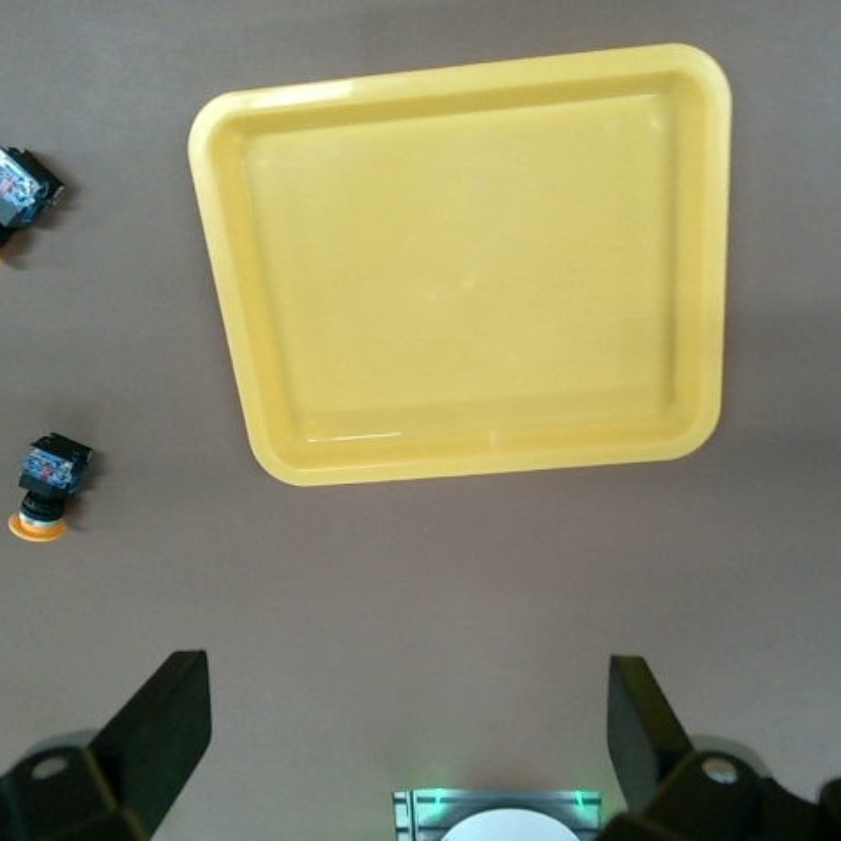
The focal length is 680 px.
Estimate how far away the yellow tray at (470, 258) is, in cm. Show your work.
True size ≈ 32.9 cm
Opposite edges: (220, 294), (724, 246)
Size in pixels = √((724 − 220)² + (294 − 246)²) = 506 px
Depth = focal length × true size ÷ size in pixels = 680 × 32.9 ÷ 506 = 44.2 cm
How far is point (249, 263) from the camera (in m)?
0.463
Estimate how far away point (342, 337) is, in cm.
48.6
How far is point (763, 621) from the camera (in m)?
0.560
